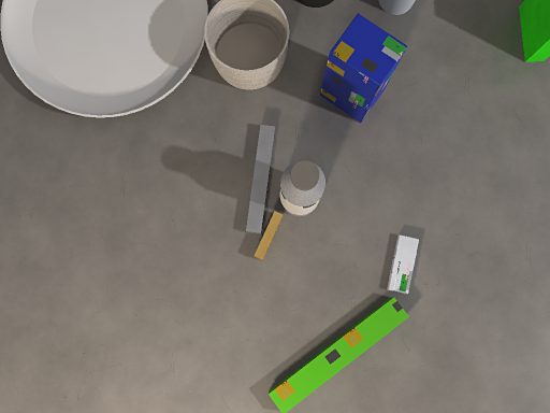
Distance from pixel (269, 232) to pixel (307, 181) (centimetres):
14.2
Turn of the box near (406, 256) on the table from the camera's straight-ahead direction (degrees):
12
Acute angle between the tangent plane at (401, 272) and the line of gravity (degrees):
90
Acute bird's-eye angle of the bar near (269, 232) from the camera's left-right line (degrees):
66
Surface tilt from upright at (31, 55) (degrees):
72
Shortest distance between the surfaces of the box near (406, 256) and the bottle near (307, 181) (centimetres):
10.9
